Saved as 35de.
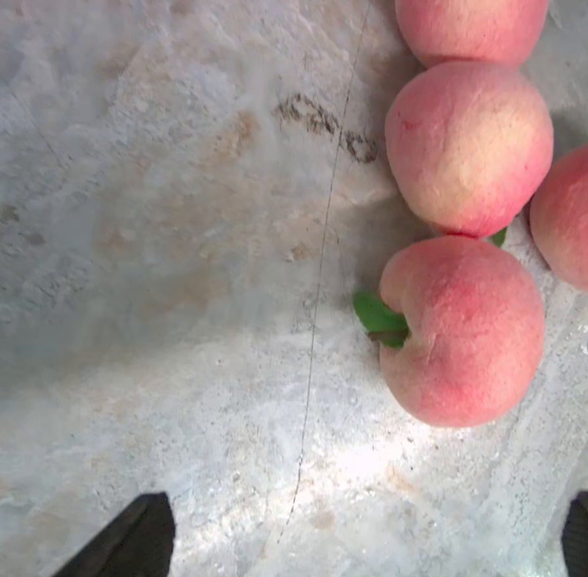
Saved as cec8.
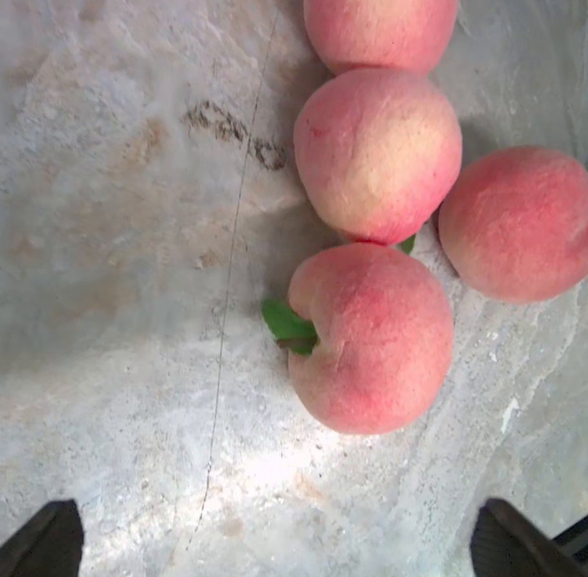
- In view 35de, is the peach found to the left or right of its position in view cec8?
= right
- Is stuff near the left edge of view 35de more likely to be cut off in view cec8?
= yes
